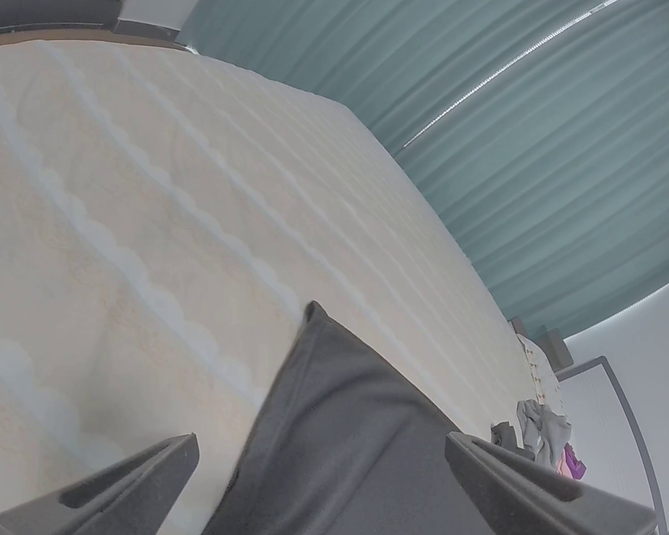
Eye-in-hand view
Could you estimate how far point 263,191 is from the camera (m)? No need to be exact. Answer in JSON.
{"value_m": 0.28}
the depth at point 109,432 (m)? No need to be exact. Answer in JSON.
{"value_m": 0.08}
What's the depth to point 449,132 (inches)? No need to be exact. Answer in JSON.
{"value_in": 53}
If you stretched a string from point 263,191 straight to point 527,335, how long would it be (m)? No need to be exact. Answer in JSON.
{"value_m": 2.04}
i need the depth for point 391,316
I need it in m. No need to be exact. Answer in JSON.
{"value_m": 0.33}
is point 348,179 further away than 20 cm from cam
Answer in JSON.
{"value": true}
